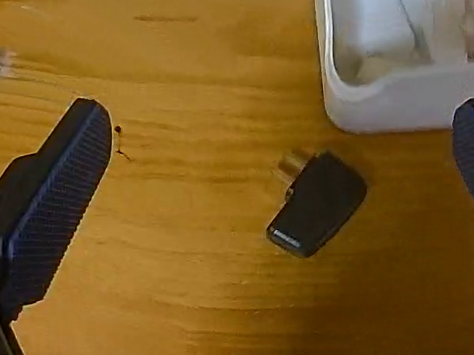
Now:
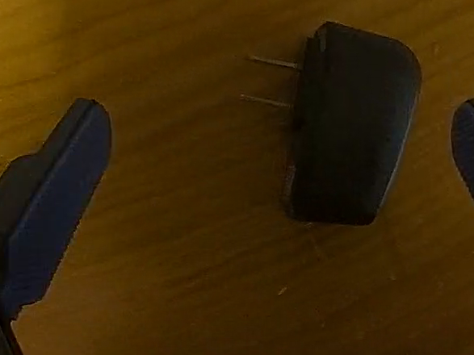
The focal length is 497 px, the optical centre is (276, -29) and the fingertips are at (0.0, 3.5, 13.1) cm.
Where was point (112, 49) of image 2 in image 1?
[217, 130]
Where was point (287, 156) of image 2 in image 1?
[277, 209]
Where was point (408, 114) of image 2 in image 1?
[348, 208]
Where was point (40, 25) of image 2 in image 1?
[183, 104]
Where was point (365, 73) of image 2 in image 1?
[332, 181]
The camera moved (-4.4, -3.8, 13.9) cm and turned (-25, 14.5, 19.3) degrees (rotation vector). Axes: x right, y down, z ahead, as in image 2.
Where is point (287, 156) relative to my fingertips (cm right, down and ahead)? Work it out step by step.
Same point in image 1: (277, 209)
Lens distortion: too large to triangulate
Depth by eye ≈ 15.4 cm
Right of the camera ≈ 0.3 cm
Down from the camera ≈ 6.0 cm
From the fingertips = (right, down, depth) − fingertips = (0.3, 6.0, 15.4) − (0.0, 3.5, 13.1) = (0.3, 2.5, 2.3) cm
Between the fingers? no
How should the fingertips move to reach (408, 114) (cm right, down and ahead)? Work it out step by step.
Same point in image 1: (348, 208)
Lens distortion: too large to triangulate
Depth by eye ≈ 14.0 cm
Right of the camera ≈ 3.9 cm
Down from the camera ≈ 4.2 cm
From the fingertips = (right, down, depth) − fingertips = (3.9, 4.2, 14.0) − (0.0, 3.5, 13.1) = (3.9, 0.7, 0.9) cm
Between the fingers? maybe
